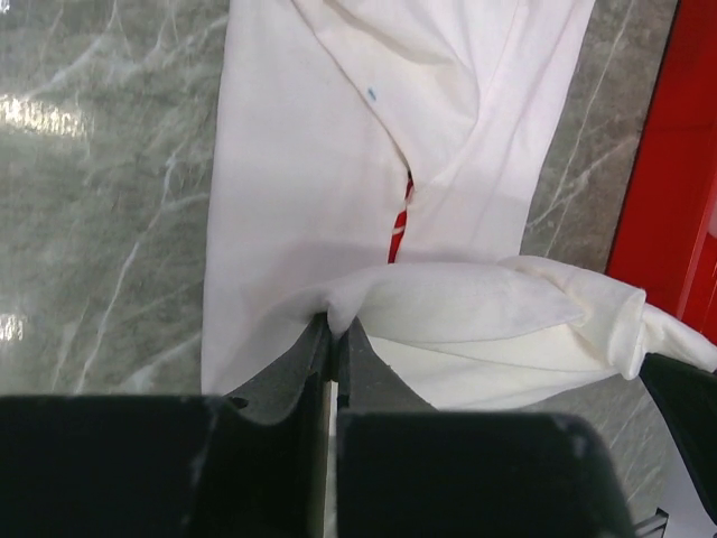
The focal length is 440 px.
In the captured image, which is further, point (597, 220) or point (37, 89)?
point (597, 220)

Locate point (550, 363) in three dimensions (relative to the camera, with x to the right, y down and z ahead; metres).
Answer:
(0.097, 0.046, 0.219)

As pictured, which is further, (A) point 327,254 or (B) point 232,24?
(A) point 327,254

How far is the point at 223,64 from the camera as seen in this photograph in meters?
0.22

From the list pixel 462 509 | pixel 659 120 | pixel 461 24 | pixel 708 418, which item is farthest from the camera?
pixel 659 120

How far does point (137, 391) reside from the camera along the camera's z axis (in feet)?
0.77

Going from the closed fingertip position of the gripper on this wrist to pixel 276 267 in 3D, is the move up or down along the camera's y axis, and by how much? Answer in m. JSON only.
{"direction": "up", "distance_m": 0.020}

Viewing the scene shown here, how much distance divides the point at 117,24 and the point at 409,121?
168 mm

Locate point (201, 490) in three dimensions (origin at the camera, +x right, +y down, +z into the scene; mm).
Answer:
(-12, 16, 32)

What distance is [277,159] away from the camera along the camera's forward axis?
0.25 metres

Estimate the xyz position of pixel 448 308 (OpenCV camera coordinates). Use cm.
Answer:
(3.5, 1.4, 16.6)

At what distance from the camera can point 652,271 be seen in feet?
1.28

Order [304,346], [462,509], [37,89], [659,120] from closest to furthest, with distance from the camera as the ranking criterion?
1. [462,509]
2. [304,346]
3. [37,89]
4. [659,120]

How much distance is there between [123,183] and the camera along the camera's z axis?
21.1 centimetres

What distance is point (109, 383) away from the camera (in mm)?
227

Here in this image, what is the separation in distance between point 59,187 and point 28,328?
6.8 cm

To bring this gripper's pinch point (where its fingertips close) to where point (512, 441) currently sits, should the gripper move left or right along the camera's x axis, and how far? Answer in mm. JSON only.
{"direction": "right", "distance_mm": 17}

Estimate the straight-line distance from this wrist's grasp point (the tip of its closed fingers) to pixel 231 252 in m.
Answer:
0.12

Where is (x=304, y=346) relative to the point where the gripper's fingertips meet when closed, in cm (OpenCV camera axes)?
(-0.7, 0.1, -3.9)

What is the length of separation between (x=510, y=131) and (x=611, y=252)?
19.5 cm

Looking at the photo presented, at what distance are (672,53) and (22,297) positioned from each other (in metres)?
0.54

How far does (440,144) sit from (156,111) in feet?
0.58

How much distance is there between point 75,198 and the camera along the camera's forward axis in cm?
20.3

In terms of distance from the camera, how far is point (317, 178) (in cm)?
26.1

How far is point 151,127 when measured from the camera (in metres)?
0.21

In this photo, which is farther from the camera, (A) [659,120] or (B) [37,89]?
(A) [659,120]

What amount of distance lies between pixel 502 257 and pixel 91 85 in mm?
295
